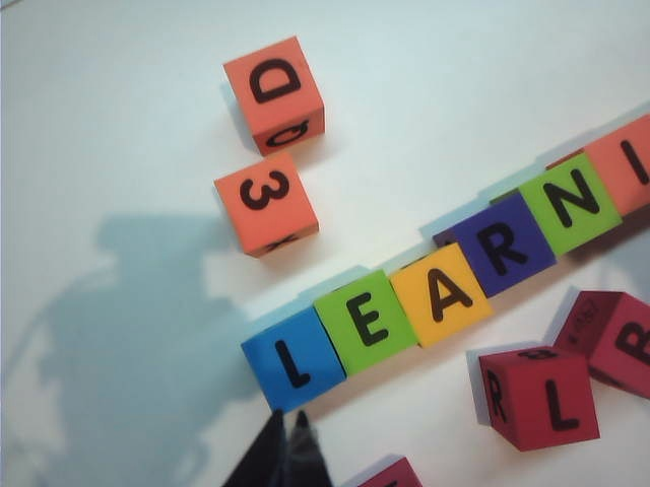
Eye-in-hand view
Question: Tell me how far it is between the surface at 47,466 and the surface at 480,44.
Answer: approximately 44 cm

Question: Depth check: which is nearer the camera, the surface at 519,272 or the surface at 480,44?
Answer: the surface at 519,272

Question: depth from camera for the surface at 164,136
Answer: approximately 34 cm

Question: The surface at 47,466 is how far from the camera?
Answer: approximately 32 cm

